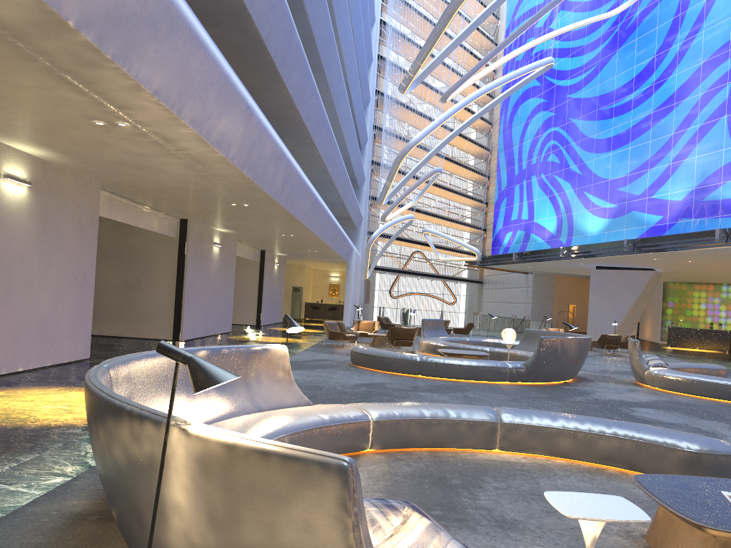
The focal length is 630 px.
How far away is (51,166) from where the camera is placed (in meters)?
10.5

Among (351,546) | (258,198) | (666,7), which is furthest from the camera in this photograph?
(666,7)

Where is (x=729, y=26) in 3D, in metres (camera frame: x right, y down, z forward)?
(13.97, -10.36, 24.29)

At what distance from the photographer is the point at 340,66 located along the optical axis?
2125cm

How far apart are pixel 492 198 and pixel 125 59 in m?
56.6

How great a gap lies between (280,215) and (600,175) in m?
21.5

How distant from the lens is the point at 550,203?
36101mm

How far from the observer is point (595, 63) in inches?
1287

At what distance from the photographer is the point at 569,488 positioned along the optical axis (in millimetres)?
5359

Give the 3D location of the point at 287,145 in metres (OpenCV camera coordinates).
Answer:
(-2.74, -5.28, 22.22)

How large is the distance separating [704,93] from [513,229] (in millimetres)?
15902

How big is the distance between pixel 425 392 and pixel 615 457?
474cm

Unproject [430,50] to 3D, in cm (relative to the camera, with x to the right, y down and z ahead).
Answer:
(191, -726, 1871)

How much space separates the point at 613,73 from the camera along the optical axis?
102 feet

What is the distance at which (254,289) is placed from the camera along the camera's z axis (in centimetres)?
2858

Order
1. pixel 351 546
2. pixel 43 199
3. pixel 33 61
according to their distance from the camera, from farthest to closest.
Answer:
pixel 43 199 → pixel 33 61 → pixel 351 546

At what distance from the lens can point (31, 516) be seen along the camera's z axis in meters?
3.96

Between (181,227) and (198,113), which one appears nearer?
(198,113)

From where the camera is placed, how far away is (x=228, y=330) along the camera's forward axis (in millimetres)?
22642

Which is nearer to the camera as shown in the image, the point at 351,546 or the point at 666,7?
the point at 351,546

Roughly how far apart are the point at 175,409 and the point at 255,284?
23972 mm

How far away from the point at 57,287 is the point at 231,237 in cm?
1153
